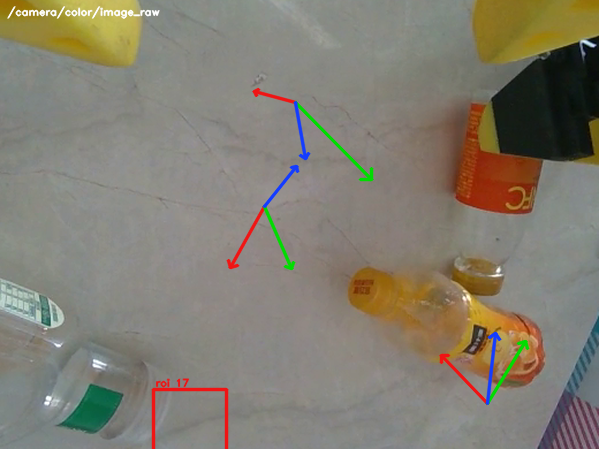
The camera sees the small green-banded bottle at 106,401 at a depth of 22 centimetres.
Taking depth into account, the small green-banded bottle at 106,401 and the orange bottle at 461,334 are 23 centimetres apart.
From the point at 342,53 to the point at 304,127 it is 5 centimetres.
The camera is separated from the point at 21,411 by 25 centimetres.
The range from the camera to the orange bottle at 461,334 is 32 centimetres.
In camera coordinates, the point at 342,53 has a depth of 29 centimetres.
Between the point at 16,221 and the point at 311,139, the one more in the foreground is the point at 16,221.
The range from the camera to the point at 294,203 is 30 centimetres.
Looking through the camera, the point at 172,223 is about 26 centimetres away.
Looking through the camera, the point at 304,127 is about 29 centimetres away.
